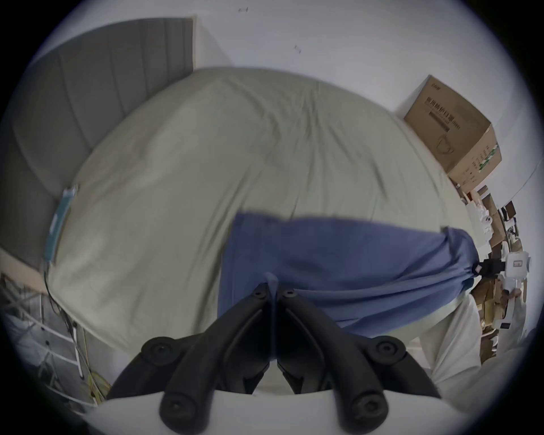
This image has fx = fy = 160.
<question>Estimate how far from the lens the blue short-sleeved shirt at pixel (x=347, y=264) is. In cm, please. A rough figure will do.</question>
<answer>16 centimeters.</answer>
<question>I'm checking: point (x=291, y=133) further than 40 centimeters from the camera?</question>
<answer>No.</answer>
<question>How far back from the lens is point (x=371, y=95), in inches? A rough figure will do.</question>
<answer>29 inches.</answer>
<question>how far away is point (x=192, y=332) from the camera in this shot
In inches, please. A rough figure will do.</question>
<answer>5 inches.</answer>
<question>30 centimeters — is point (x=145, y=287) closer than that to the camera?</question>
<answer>Yes.</answer>
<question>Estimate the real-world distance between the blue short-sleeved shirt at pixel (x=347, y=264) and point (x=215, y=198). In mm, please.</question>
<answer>177 millimeters.</answer>
